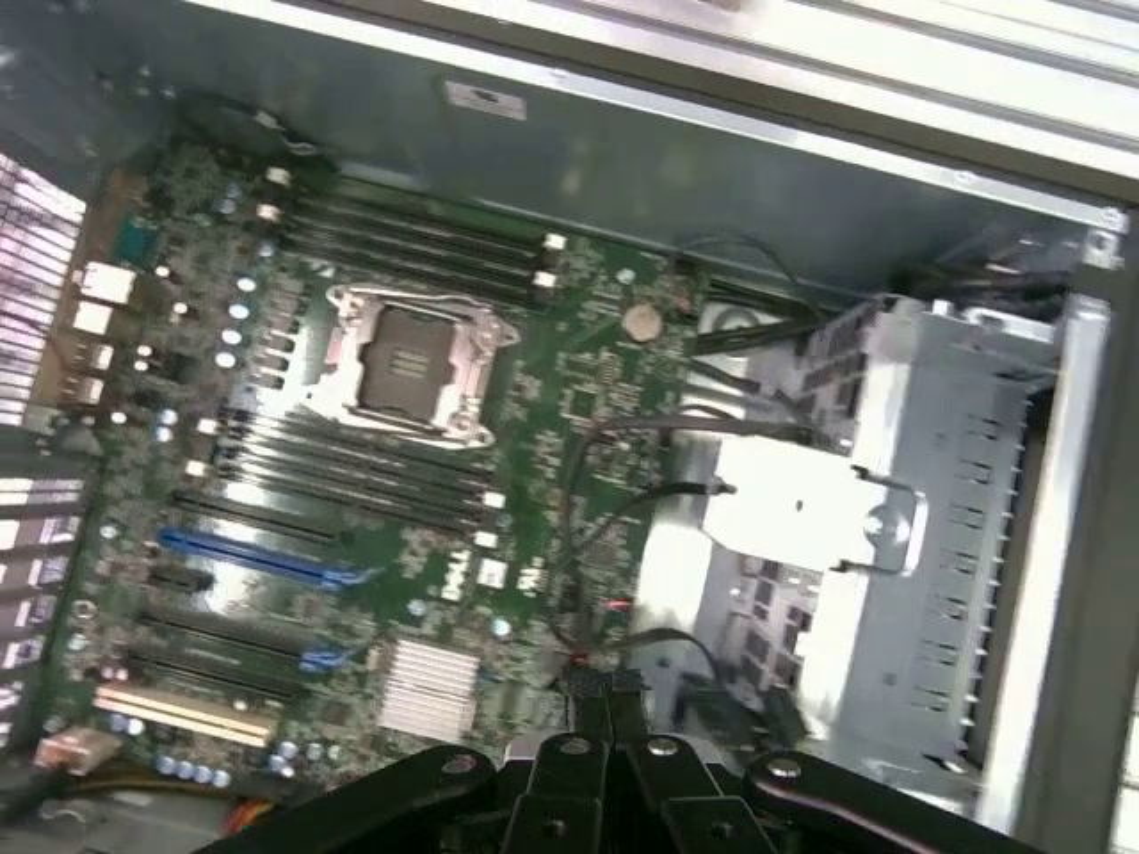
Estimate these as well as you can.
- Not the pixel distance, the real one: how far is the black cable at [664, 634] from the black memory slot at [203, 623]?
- 23.6 cm
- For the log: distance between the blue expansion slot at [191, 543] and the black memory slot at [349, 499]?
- 8.5 cm
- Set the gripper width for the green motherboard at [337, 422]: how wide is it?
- 25.0 cm
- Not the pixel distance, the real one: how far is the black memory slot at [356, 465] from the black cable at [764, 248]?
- 23.2 cm
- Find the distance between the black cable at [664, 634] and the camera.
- 34.2 cm
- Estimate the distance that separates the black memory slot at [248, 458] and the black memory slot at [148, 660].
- 11.4 cm
